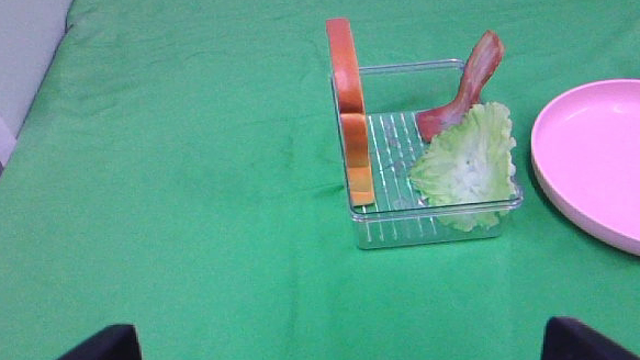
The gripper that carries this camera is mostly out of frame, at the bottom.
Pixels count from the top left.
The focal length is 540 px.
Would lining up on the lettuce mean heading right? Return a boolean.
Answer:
True
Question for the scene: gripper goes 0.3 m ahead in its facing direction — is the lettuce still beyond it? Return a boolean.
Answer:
True
